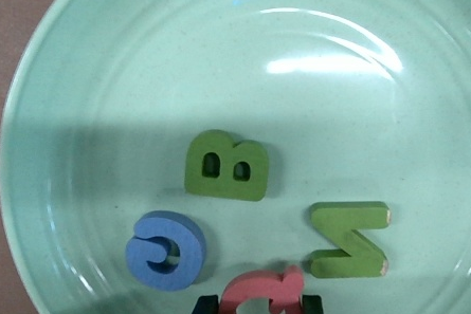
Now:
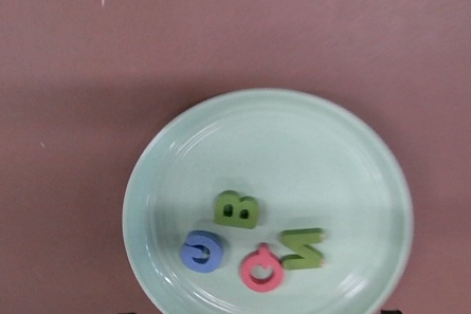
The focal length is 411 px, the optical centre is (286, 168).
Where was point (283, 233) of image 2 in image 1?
[314, 207]
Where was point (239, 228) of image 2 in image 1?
[233, 201]
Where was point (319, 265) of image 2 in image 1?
[381, 273]
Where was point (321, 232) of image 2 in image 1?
[386, 207]
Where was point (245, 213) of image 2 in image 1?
[242, 169]
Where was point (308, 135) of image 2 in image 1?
[359, 14]
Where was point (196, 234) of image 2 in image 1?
[155, 217]
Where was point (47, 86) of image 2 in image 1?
out of view
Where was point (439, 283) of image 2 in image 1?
out of view
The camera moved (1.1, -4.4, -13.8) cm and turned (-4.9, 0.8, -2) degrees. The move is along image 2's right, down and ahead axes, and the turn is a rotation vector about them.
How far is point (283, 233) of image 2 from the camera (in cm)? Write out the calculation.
Same point in image 1: (314, 207)
Lens distortion: small
Corrected for the turn = (314, 207) rotated by (4.9, -0.8, 2) degrees = (307, 173)
Disparity in y = 173 - 233 = -60 px
Pixels from centre = 173 - 168 = 5 px
Depth = (focal length · move down - pixels from centre · move ahead) / disparity = (411 · (-4.4) - 5 · (-13.8)) / (-60) = (-1808.4 - (-69)) / (-60) = -1739.4 / (-60) = 29.0 cm
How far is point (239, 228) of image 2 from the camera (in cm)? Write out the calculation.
Same point in image 1: (233, 201)
Lens distortion: small
Corrected for the turn = (233, 201) rotated by (4.9, -0.8, 2) degrees = (227, 164)
Disparity in y = 164 - 228 = -64 px
Pixels from centre = 164 - 168 = -4 px
Depth = (focal length · move down - pixels from centre · move ahead) / disparity = (411 · (-4.4) - (-4) · (-13.8)) / (-64) = (-1808.4 - 55.2) / (-64) = -1863.6 / (-64) = 29.1 cm
